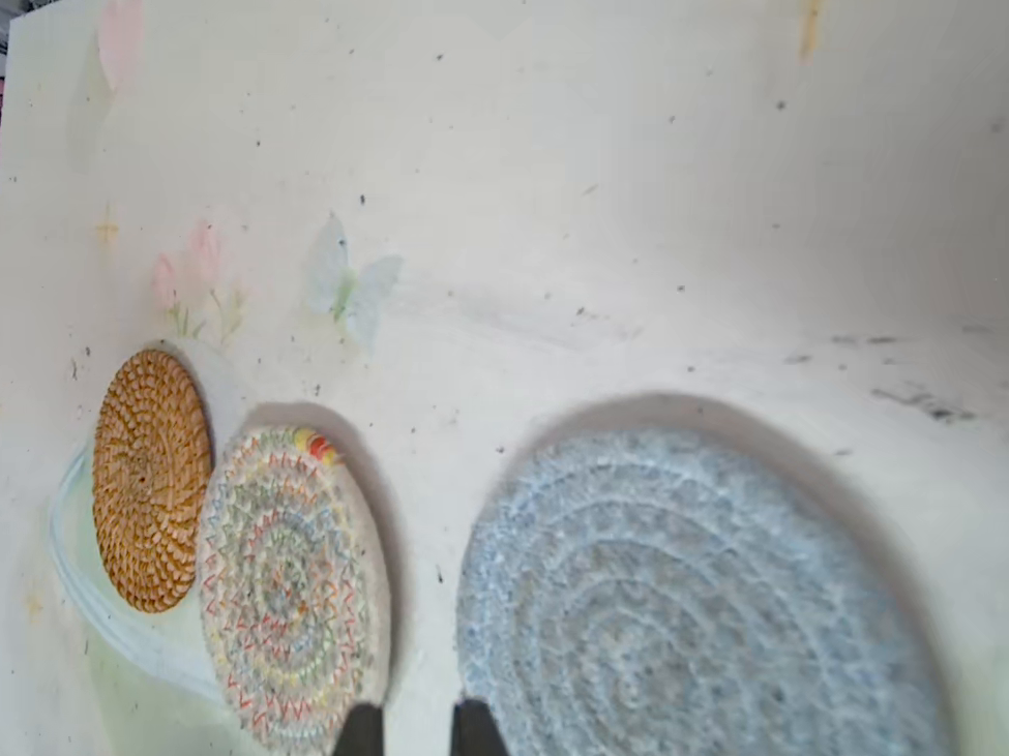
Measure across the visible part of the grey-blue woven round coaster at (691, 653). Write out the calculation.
True size: about 10.0 cm
Opposite edges: (464, 678), (935, 678)
Size in pixels = 935 - 464 = 471 px
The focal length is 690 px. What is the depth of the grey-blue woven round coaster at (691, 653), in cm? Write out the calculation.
Distance from the camera = focal length * true size / size in pixels = 690 * 10.0 / 471 = 14.6 cm
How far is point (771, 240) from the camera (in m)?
0.140
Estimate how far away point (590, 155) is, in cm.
16.9
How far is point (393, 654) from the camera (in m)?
0.207
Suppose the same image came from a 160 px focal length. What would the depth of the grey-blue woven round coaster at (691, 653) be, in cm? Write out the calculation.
Distance from the camera = focal length * true size / size in pixels = 160 * 10.0 / 471 = 3.4 cm
